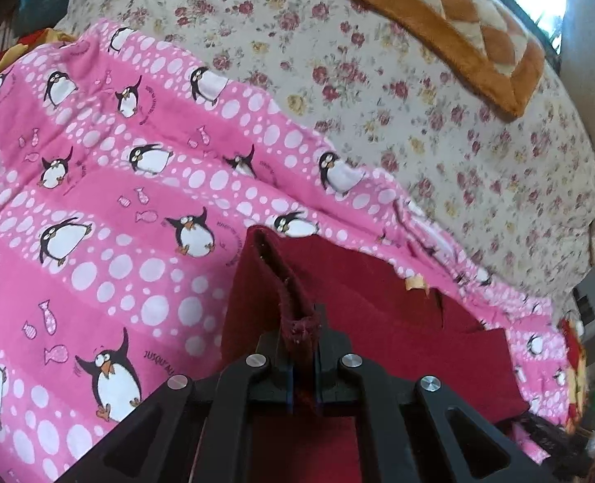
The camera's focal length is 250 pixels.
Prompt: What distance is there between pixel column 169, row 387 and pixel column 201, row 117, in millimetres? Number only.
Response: 279

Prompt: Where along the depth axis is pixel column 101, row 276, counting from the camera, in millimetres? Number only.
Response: 138

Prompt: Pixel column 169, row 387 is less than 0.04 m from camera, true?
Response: Nope

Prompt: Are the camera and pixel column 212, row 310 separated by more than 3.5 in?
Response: Yep

